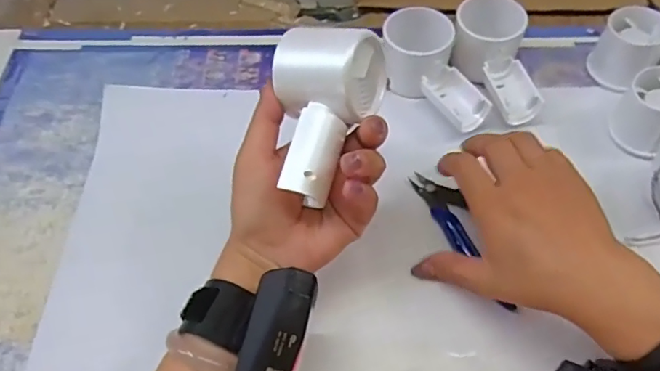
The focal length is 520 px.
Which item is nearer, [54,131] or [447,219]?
[447,219]

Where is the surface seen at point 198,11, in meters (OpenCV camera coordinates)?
(-0.134, -0.178, 0.548)

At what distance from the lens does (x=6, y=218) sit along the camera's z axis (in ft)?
1.392

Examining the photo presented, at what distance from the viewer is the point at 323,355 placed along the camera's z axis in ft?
1.142

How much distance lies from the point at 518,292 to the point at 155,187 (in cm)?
28.7

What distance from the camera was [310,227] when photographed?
32.9cm

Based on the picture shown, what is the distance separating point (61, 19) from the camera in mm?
555

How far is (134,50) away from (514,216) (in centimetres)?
39.4

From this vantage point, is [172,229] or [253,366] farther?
[172,229]

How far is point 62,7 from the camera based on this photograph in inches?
22.20

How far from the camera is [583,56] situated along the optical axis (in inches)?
19.23

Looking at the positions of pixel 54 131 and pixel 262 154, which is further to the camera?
pixel 54 131

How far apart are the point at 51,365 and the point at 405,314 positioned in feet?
0.787

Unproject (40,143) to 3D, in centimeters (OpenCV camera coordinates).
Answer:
(-25.0, -3.6, 46.3)

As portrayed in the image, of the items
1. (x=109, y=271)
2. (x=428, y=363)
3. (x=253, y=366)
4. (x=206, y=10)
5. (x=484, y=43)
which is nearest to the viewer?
(x=253, y=366)

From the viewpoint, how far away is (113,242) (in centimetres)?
39.6

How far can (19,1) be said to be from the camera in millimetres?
565

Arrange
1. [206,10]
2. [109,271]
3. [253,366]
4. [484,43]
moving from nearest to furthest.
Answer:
[253,366], [109,271], [484,43], [206,10]

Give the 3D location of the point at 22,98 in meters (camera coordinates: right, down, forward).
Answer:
(-0.280, -0.079, 0.492)

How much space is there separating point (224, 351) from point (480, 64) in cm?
32.1

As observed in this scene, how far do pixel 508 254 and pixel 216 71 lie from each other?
319 mm

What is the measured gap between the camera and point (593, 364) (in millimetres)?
312

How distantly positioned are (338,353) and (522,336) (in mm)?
124
